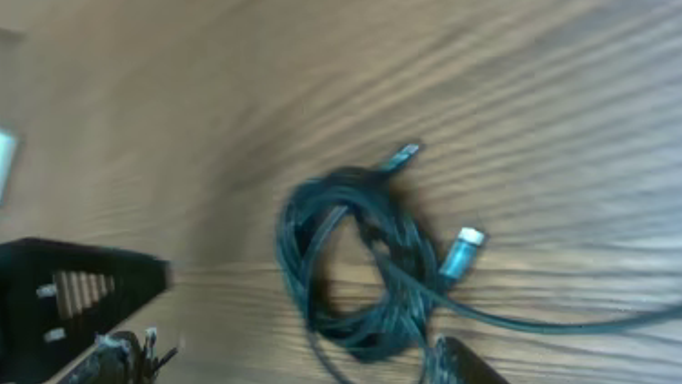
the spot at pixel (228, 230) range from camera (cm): 45.5
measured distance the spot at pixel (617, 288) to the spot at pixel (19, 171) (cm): 83.6
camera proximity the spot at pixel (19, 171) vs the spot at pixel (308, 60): spot at pixel (308, 60)
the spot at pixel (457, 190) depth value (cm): 31.3
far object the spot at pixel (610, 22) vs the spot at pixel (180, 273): spot at pixel (180, 273)
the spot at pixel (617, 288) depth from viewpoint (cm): 25.7
